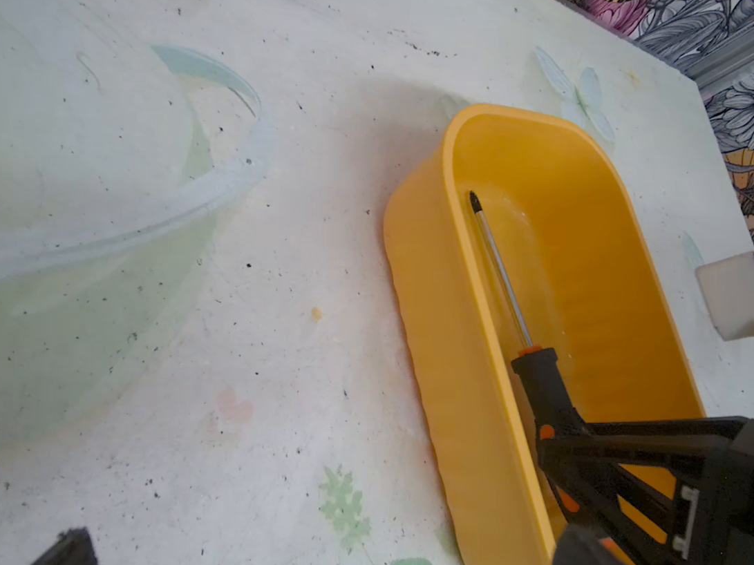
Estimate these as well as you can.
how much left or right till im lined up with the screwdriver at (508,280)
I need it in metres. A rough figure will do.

0.12 meters to the right, more or less.

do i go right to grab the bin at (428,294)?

Yes

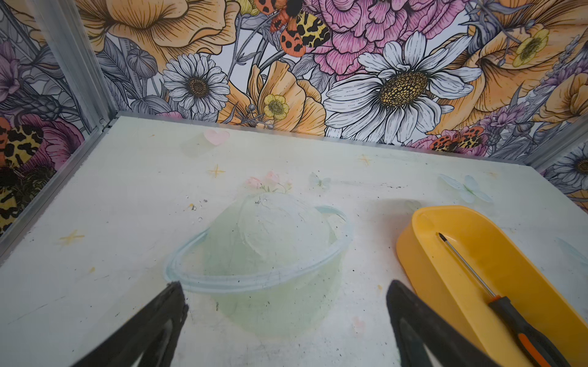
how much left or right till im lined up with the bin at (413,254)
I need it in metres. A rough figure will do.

0.18 meters to the right, more or less.

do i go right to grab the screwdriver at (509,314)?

Yes

